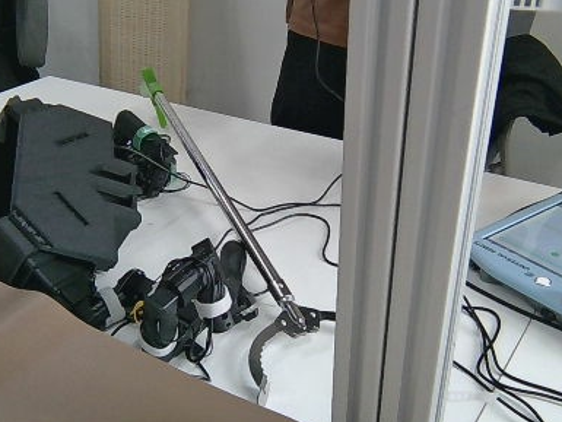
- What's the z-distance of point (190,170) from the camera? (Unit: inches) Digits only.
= 43.6
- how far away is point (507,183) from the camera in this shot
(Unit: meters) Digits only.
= 1.066
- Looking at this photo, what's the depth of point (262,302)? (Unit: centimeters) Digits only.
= 79.2
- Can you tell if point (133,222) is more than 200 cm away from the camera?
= no
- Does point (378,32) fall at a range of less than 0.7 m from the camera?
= yes
